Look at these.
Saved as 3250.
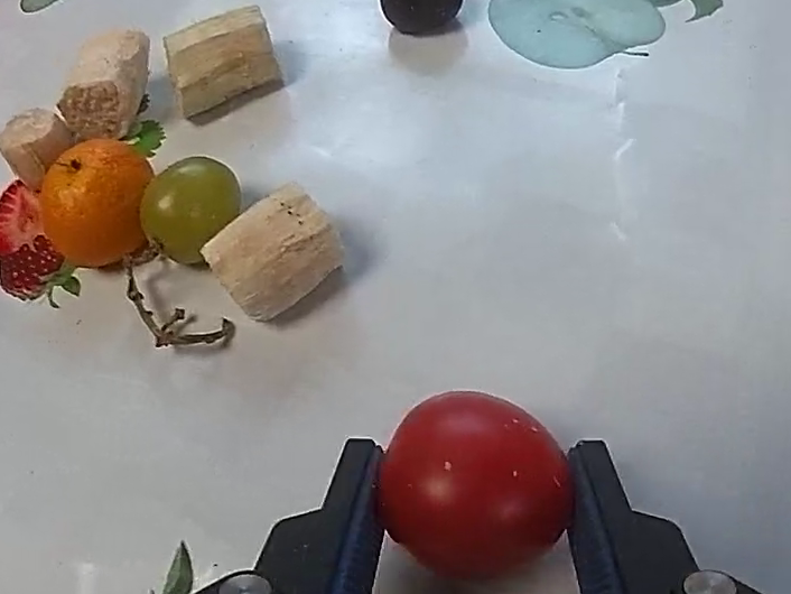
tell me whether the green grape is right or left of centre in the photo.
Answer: left
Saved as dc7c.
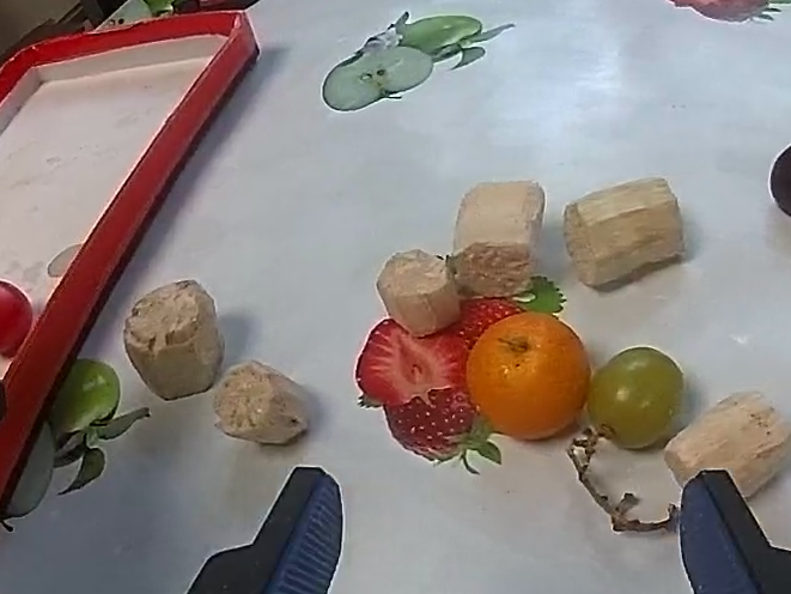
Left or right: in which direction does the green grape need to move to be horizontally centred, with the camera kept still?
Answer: left
